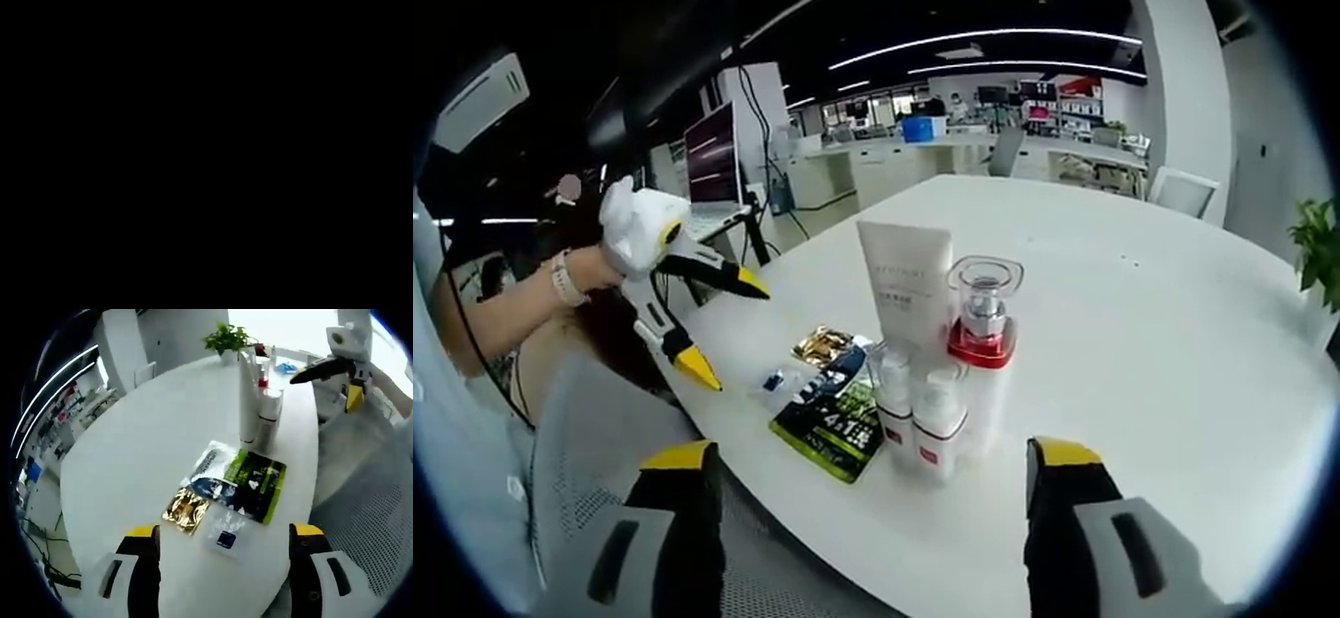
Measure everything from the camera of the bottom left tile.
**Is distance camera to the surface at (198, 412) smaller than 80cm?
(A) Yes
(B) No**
A

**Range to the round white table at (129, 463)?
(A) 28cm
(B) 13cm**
A

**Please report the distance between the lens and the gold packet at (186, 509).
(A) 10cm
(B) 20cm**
B

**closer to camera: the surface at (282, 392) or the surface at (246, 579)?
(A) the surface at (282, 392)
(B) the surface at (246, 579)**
B

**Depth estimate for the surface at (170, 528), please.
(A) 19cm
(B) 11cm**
A

